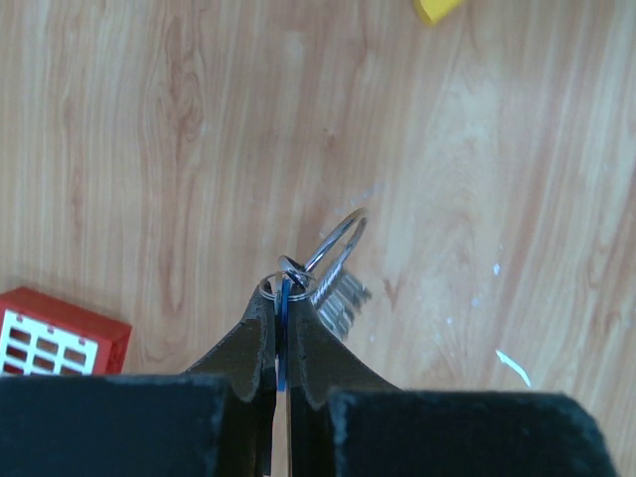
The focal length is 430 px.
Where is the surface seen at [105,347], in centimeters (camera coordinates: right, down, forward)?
(-14.9, 7.6, 28.9)

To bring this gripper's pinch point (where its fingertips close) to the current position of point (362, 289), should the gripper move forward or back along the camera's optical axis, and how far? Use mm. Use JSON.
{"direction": "forward", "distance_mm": 155}

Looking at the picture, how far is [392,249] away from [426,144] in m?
0.073

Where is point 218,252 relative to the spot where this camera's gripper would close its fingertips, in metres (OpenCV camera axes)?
(-0.060, -0.008, 0.158)

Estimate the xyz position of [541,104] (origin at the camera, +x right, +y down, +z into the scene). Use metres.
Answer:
(0.140, -0.084, 0.281)

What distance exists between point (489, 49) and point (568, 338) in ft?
0.652

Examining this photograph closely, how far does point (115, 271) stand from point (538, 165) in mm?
304

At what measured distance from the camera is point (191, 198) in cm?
30.2

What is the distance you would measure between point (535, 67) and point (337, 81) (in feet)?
0.404

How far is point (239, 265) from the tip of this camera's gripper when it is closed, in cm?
16.5

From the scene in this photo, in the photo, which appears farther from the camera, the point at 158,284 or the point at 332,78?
the point at 158,284

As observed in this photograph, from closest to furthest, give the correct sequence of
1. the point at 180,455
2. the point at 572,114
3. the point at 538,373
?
1. the point at 180,455
2. the point at 572,114
3. the point at 538,373

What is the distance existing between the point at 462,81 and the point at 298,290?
211mm

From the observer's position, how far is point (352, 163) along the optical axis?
0.292m

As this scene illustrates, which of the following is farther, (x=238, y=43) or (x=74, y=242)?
(x=74, y=242)

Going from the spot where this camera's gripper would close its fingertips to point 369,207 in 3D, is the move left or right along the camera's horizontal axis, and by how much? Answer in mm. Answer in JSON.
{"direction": "right", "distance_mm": 47}

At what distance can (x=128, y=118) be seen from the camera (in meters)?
0.296

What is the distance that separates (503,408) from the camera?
1.34 inches

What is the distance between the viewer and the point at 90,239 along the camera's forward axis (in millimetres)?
311

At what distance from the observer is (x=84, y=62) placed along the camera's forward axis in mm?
292

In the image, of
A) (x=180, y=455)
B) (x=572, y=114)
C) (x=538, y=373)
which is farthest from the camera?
(x=538, y=373)

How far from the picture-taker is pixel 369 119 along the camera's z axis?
0.943 feet

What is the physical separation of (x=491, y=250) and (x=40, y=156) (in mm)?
330

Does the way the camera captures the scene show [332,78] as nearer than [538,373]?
Yes

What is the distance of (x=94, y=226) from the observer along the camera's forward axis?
31.0 centimetres

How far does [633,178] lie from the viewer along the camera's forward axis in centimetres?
28.4

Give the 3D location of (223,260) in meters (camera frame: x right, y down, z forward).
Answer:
(-0.069, 0.016, 0.308)
